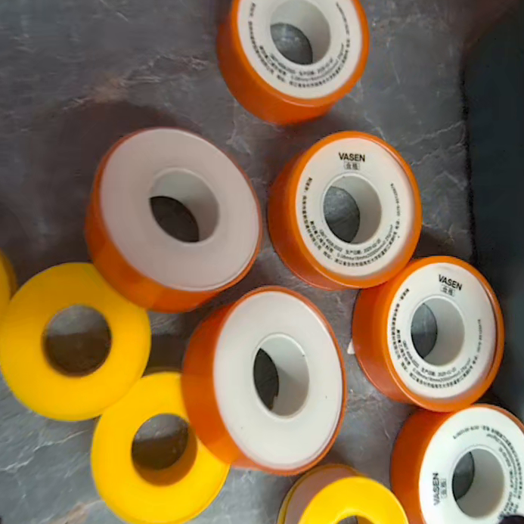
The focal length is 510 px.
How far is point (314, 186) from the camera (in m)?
0.239
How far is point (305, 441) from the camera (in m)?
0.209
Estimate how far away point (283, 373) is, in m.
0.235
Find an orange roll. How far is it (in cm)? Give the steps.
Position in the image: (444, 380)
Edges: (367, 377), (497, 300)
Size in the image = √((497 - 367)² + (377 - 300)²) = 151 px
Physical size ≈ 7.6 cm
Distance = focal length × physical size / size in the image = 510 × 7.6 / 151 = 25.7 cm
